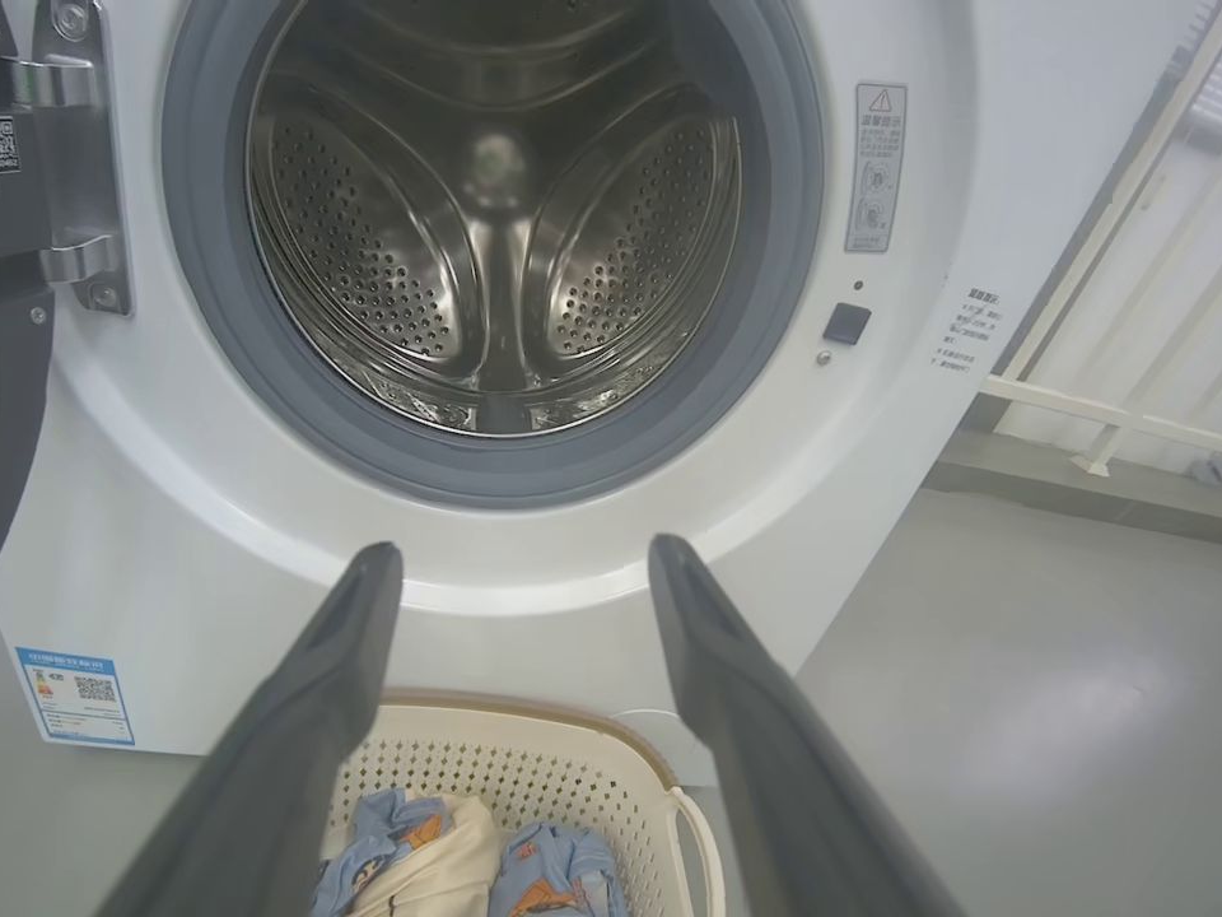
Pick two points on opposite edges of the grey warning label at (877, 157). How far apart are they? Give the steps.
Real span: about 8.2 cm
Opposite edges: (871, 251), (882, 84)
Apparent span = sqrt((882 - 871)^2 + (251 - 84)^2) = 167 px
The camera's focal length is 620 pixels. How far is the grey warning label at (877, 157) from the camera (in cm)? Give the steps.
Depth = focal length * real span / apparent span = 620 * 8.2 / 167 = 30.4 cm
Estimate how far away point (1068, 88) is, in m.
0.290
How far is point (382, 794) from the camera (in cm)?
50.9
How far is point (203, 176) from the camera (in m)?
0.300
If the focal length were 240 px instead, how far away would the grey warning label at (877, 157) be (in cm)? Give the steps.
Depth = focal length * real span / apparent span = 240 * 8.2 / 167 = 11.8 cm
